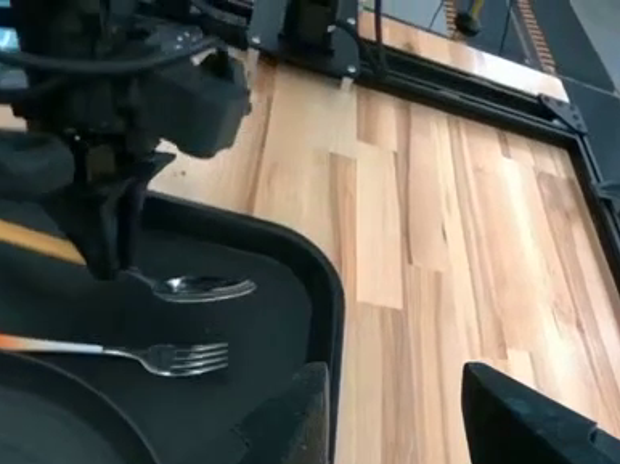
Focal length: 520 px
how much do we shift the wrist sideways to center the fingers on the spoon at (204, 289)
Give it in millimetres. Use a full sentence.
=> For the fingers to line up with the spoon at (204, 289), the hand should shift 121 millimetres to the left.
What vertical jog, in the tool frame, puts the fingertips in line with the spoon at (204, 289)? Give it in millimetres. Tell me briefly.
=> Shift 78 millimetres down.
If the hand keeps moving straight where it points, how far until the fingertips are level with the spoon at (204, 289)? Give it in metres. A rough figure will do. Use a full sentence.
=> Counting only the direction the gripper points, the spoon at (204, 289) is ahead of the jaw tips by 0.27 metres.
